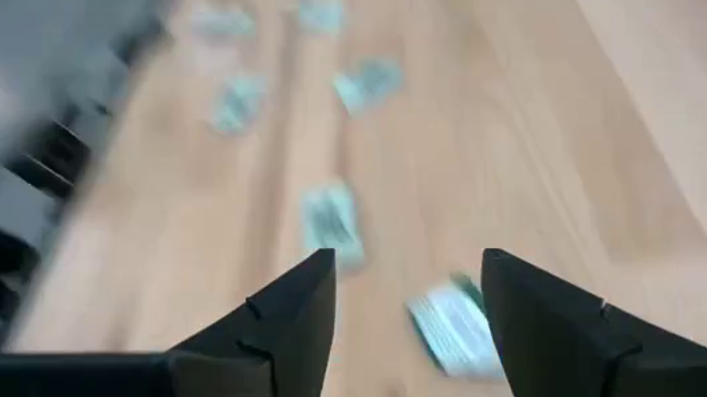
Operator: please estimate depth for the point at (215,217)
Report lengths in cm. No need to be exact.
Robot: 29
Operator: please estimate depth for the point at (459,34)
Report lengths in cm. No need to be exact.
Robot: 31
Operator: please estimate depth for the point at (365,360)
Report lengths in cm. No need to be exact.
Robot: 22
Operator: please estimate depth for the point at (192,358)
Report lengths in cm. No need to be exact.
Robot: 4
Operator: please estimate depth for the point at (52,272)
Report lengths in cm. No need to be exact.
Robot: 30
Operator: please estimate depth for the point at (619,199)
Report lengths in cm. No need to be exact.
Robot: 22
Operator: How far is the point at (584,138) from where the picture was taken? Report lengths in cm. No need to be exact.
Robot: 24
